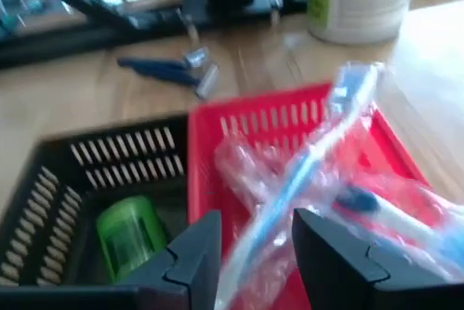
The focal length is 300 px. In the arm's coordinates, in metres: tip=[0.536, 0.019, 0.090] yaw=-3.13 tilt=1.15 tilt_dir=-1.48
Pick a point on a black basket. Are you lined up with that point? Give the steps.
Black basket: at (88, 168)
Where the gripper would land, going straight down: (277, 301)
Gap right in the picture ≈ -0.128 m
Gap up in the picture ≈ 0.093 m
Picture right, in the arm's axes = (cos(yaw), sin(yaw)) = (cos(-3.13), sin(-3.13)) = (-1.000, -0.012)
Picture up, in the arm's axes = (-sin(yaw), cos(yaw)) = (0.012, -1.000)
Move = gap right × picture right + gap up × picture up = -0.128 × (-1.000, -0.012) + 0.093 × (0.012, -1.000) = (0.129, -0.091) m
Target = tip + move = (0.536, 0.019) + (0.129, -0.091) = (0.665, -0.072) m
Distance to move = √(0.129² + (-0.091)²) = 0.158 m
Lined up (within 0.02 m)? 0.158 ≥ 0.02, so no
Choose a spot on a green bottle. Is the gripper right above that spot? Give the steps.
Green bottle: at (127, 232)
Where the gripper would land, going straight down: (277, 301)
Gap right in the picture ≈ -0.085 m
Gap up in the picture ≈ 0.036 m
Picture right, in the arm's axes = (cos(yaw), sin(yaw)) = (cos(-3.13), sin(-3.13)) = (-1.000, -0.012)
Picture up, in the arm's axes = (-sin(yaw), cos(yaw)) = (0.012, -1.000)
Move = gap right × picture right + gap up × picture up = -0.085 × (-1.000, -0.012) + 0.036 × (0.012, -1.000) = (0.085, -0.035) m
Target = tip + move = (0.536, 0.019) + (0.085, -0.035) = (0.621, -0.016) m
Distance to move = √(0.085² + (-0.035)²) = 0.092 m
Lined up (within 0.02 m)? 0.092 ≥ 0.02, so no
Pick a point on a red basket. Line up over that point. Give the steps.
Red basket: at (254, 117)
Where the gripper would land, going straight down: (277, 301)
Gap right in the picture ≈ -0.002 m
Gap up in the picture ≈ 0.108 m
Picture right, in the arm's axes = (cos(yaw), sin(yaw)) = (cos(-3.13), sin(-3.13)) = (-1.000, -0.012)
Picture up, in the arm's axes = (-sin(yaw), cos(yaw)) = (0.012, -1.000)
Move = gap right × picture right + gap up × picture up = -0.002 × (-1.000, -0.012) + 0.108 × (0.012, -1.000) = (0.003, -0.108) m
Target = tip + move = (0.536, 0.019) + (0.003, -0.108) = (0.539, -0.089) m
Distance to move = √(0.003² + (-0.108)²) = 0.108 m
Lined up before moving (within 0.02 m)? 0.108 ≥ 0.02, so no
